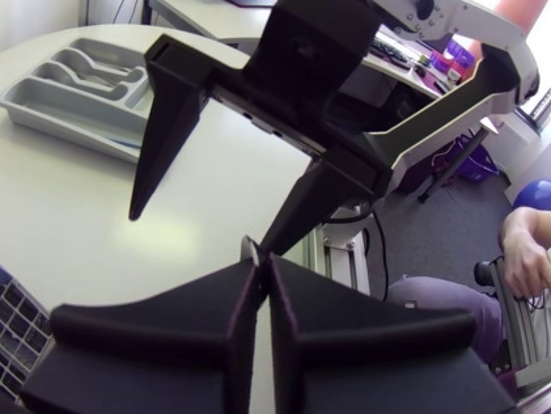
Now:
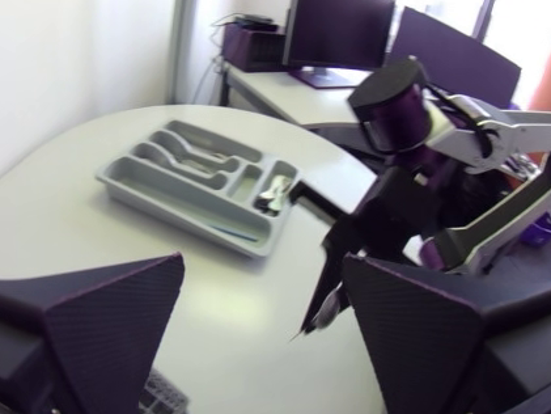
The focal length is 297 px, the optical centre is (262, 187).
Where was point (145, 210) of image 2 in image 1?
[45, 129]
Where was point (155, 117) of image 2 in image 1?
[64, 38]
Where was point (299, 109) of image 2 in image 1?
[218, 25]
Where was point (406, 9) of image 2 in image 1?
out of view
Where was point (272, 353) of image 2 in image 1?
[173, 271]
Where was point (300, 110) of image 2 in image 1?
[219, 26]
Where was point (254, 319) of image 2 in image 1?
[152, 234]
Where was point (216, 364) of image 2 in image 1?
[113, 287]
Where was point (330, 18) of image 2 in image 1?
out of view
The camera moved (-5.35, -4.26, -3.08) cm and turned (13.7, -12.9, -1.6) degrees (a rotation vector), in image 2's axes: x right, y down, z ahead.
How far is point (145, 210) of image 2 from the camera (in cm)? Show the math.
Match in image 1: (45, 129)
Lens distortion: too large to triangulate
Depth ≈ 51.4 cm
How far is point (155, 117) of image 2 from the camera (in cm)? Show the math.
Match in image 1: (64, 38)
Lens distortion: too large to triangulate
Depth ≈ 82.5 cm
